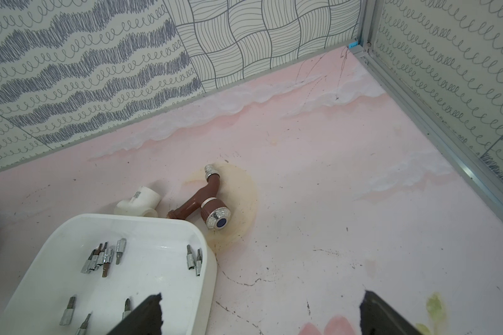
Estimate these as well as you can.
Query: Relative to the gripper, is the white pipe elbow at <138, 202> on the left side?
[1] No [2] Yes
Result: [2] Yes
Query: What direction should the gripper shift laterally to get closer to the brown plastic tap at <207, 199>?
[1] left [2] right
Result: [1] left
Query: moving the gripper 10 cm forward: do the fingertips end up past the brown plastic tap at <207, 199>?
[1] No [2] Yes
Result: [1] No
